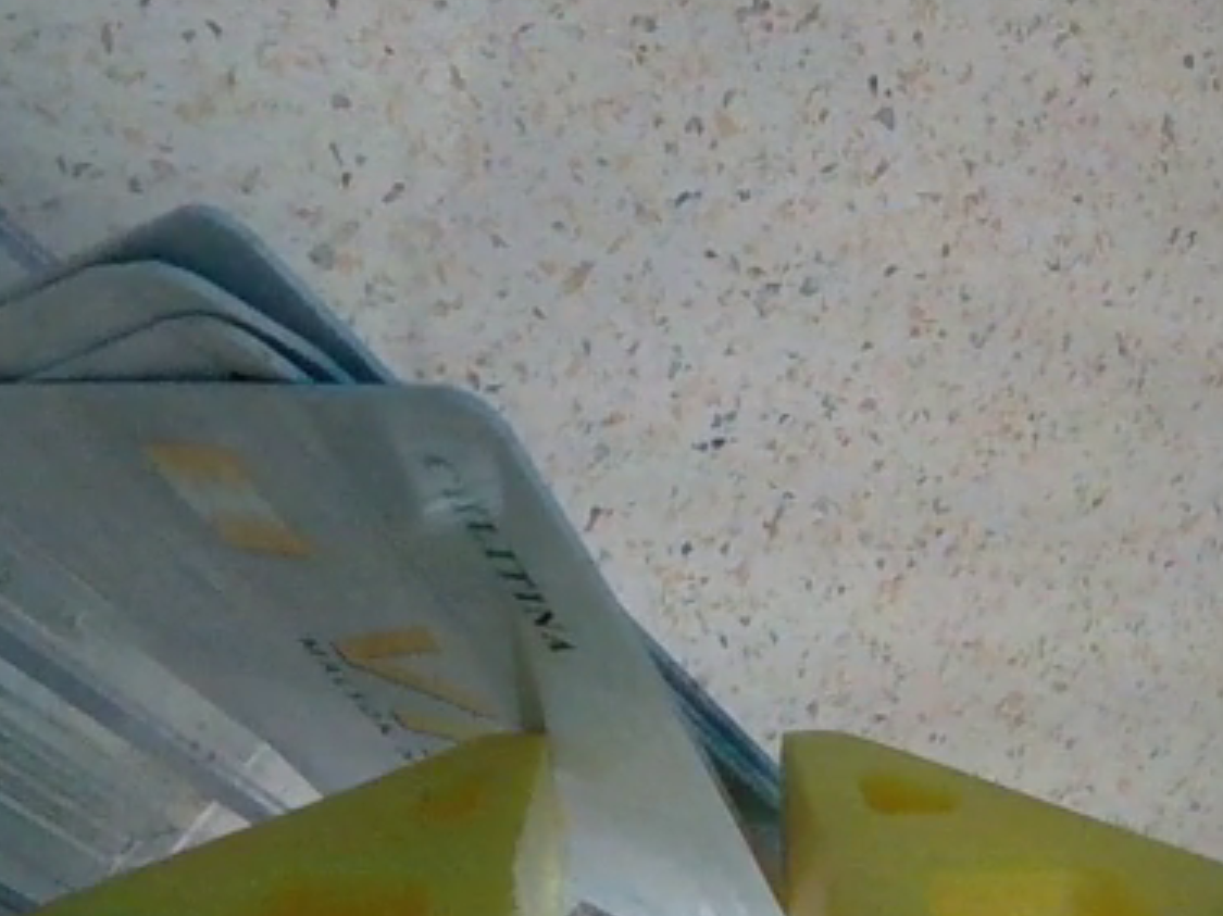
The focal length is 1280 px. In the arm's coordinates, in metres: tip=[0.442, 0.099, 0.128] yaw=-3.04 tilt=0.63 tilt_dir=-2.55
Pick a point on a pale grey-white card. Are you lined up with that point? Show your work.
Pale grey-white card: at (334, 523)
Where the gripper would land if lowered vertically: (666, 793)
Gap right in the image ≈ -0.020 m
Gap up in the image ≈ 0.021 m
Image right, in the arm's axes = (cos(yaw), sin(yaw)) = (cos(-3.04), sin(-3.04)) = (-0.995, -0.101)
Image up, in the arm's axes = (-sin(yaw), cos(yaw)) = (0.101, -0.995)
Move = gap right * image right + gap up * image up = -0.020 * (-0.995, -0.101) + 0.021 * (0.101, -0.995) = (0.022, -0.019) m
New position = tip + move = (0.442, 0.099) + (0.022, -0.019) = (0.464, 0.080) m
Length of the move = sqrt(0.022^2 + (-0.019)^2) = 0.029 m
Lined up (within 0.02 m)? 0.029 >= 0.02, so no
